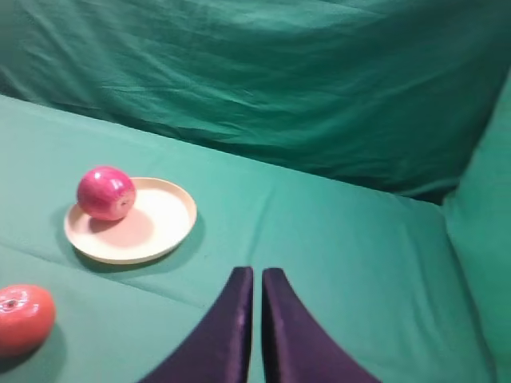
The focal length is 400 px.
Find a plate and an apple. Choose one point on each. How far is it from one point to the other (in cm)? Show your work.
Plate: at (160, 230), depth ≈ 59.7 cm
Apple: at (106, 192), depth ≈ 56.0 cm
Difference in the image plane ≈ 8.8 cm
Depth difference = 59.7 - 56.0 = 3.7 cm
Total distance = sqrt(difference in the image plane^2 + depth difference^2) = sqrt(8.8^2 + 3.7^2) = 9.5 cm
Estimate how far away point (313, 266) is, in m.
0.580
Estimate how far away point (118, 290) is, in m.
0.509
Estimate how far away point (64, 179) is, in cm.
68.0
